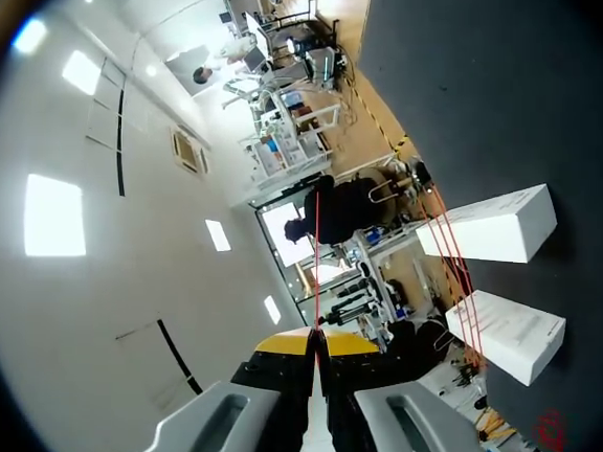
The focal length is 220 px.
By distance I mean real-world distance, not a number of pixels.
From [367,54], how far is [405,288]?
371.5 centimetres

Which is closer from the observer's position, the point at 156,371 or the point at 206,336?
the point at 156,371

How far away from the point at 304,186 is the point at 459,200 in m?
5.336

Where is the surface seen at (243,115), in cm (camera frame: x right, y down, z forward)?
(-145.5, -269.8, 480.1)

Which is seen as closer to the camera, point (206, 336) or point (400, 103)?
point (400, 103)

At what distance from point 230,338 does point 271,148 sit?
3.793m

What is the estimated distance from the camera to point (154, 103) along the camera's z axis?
2.732 meters

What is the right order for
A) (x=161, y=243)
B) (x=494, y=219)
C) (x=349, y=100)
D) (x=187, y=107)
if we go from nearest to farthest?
(x=494, y=219), (x=161, y=243), (x=349, y=100), (x=187, y=107)

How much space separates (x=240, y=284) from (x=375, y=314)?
2.575 meters

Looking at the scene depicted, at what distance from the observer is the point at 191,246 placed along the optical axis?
274.0 centimetres

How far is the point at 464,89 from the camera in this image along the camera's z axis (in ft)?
0.750

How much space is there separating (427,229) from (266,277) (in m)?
5.284

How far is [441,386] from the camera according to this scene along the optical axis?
186.7 centimetres

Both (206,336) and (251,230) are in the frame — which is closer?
(206,336)

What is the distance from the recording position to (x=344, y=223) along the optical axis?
1.615 m

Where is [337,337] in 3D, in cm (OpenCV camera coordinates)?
(1.5, 4.8, 8.6)

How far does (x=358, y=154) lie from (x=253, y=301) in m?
3.173

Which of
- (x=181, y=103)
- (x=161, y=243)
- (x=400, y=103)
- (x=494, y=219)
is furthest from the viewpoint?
(x=181, y=103)

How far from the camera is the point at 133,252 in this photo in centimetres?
161.6

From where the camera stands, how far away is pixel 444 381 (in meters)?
1.922

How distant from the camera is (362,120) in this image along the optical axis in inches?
91.46

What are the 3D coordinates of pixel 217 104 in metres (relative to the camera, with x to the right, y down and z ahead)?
(-2.271, -3.216, 4.895)

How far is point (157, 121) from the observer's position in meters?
2.763
